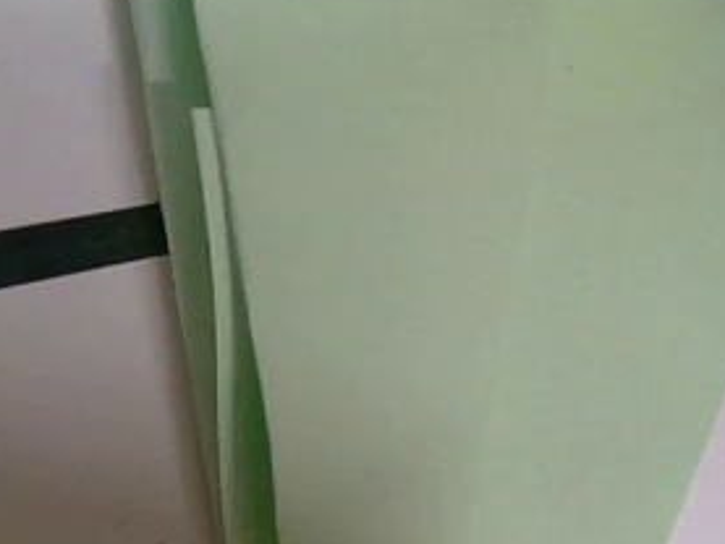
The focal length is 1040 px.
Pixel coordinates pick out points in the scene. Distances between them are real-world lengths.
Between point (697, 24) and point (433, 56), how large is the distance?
0.134 ft

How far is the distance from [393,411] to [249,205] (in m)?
0.023

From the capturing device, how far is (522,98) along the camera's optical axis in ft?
0.347

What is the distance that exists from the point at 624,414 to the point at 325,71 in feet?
0.162

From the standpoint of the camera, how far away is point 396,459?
9.4cm

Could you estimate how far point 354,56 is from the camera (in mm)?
94

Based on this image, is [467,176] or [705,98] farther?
[705,98]

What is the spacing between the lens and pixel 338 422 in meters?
0.090

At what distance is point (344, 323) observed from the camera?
92 millimetres

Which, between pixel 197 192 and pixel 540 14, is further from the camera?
pixel 540 14

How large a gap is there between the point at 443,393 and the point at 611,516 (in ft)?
0.089

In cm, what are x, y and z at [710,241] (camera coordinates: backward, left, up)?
(-12.2, -4.2, 0.4)

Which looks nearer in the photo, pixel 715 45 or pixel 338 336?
pixel 338 336

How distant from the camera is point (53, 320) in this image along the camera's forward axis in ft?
0.254

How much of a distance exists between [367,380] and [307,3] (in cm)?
3.3

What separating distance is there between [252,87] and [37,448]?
3.4cm

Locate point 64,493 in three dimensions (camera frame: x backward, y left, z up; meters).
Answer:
(-0.077, 0.022, -0.016)

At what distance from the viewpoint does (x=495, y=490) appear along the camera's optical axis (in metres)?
0.100

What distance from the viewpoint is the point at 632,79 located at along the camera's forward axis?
0.378 feet

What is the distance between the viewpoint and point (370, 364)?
9.3 centimetres

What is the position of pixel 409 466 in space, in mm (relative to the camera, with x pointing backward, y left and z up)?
(-94, -4, -18)
